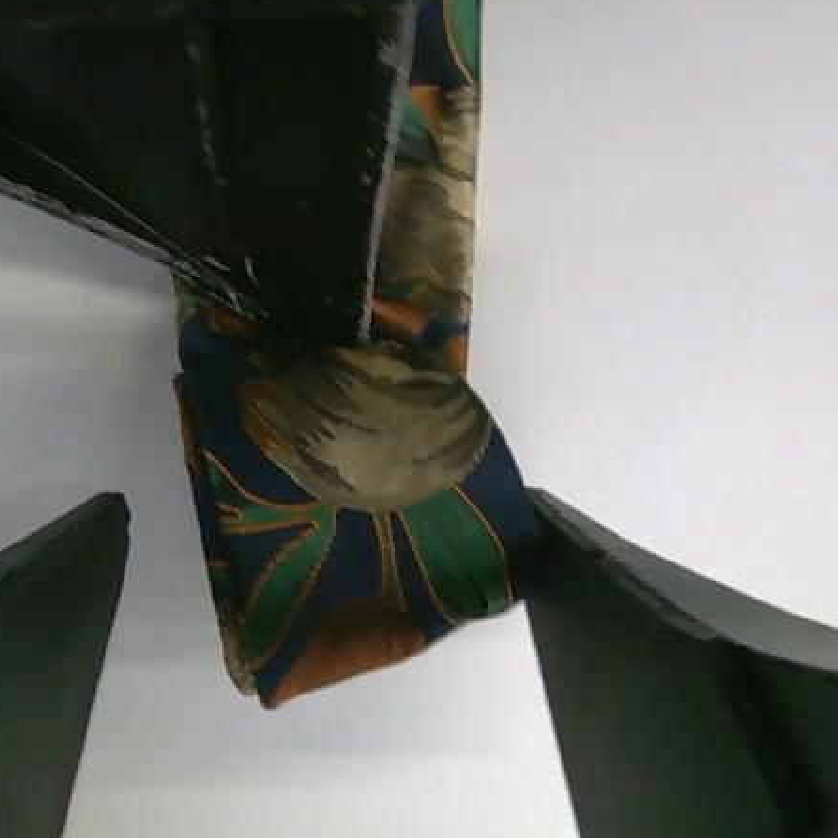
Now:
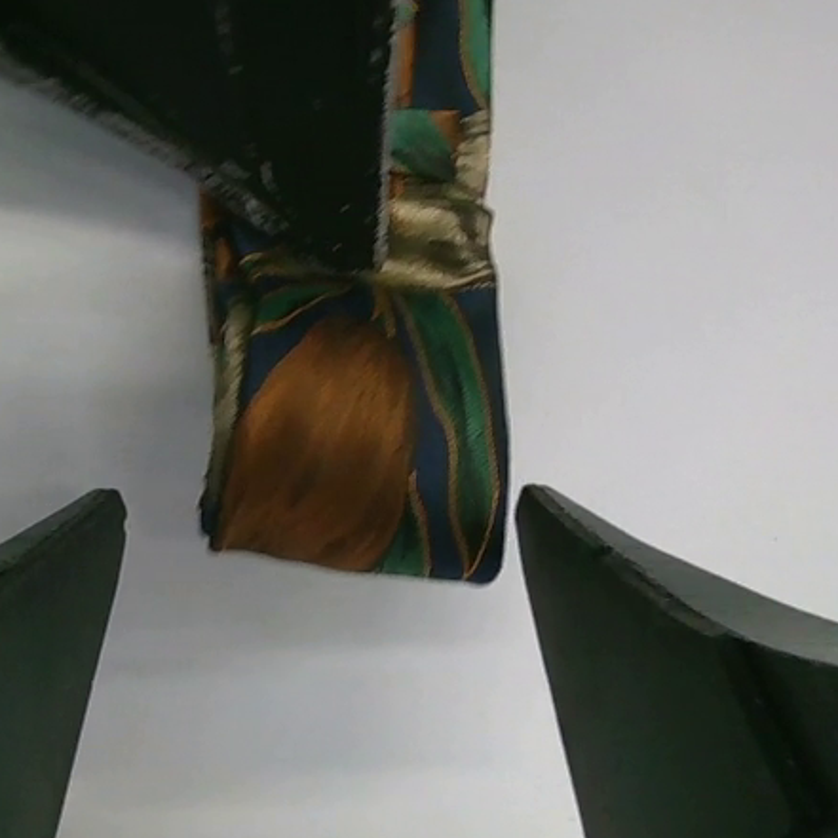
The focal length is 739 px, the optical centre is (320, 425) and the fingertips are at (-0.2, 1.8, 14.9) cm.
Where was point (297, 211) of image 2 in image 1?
[279, 301]
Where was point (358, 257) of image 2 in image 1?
[340, 343]
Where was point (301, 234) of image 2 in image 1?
[282, 322]
